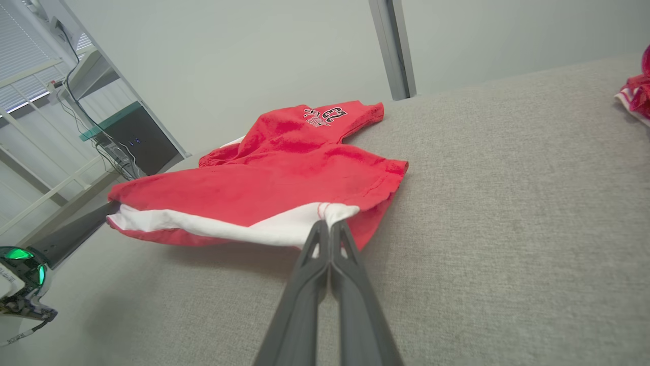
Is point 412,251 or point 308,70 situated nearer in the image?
point 412,251

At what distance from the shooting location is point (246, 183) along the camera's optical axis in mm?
232

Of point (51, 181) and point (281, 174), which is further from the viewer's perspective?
point (51, 181)

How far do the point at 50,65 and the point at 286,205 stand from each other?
127.27 inches

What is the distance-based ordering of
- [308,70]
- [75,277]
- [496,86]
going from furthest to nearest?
[308,70] > [75,277] > [496,86]

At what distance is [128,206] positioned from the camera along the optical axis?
249 millimetres

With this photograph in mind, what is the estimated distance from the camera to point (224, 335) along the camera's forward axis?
0.618 ft

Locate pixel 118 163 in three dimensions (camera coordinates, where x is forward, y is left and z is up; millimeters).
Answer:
(1903, 1584, 299)

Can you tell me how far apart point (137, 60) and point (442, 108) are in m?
1.10

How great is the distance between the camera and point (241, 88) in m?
0.84

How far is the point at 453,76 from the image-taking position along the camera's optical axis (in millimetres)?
613

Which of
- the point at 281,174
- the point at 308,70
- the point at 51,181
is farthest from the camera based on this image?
the point at 51,181

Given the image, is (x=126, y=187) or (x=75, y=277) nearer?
(x=126, y=187)

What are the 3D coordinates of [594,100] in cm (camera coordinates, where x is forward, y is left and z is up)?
(21.1, -24.7, 9.2)

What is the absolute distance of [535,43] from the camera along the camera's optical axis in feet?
1.67

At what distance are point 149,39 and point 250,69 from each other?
37.9cm

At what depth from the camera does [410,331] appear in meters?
0.14

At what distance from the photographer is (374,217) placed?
0.551 ft

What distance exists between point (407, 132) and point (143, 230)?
11.21 inches

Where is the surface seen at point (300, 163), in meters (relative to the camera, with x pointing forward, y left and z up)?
(0.245, 0.022, 0.038)

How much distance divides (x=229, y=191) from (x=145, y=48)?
970 mm

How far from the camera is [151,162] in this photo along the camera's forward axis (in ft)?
6.53

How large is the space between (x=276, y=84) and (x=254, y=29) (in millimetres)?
156
